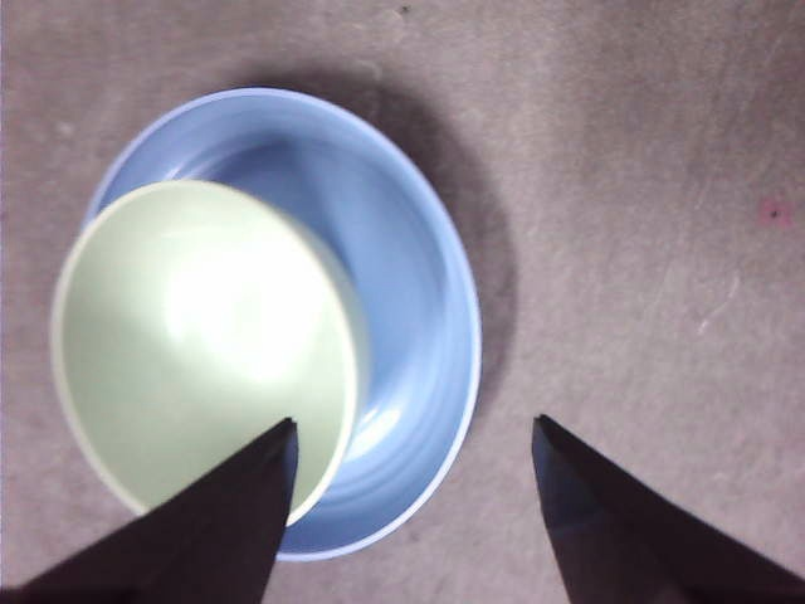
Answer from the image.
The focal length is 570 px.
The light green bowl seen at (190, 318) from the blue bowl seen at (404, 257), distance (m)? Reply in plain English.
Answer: The segment joining the light green bowl seen at (190, 318) and the blue bowl seen at (404, 257) has a length of 0.11 m.
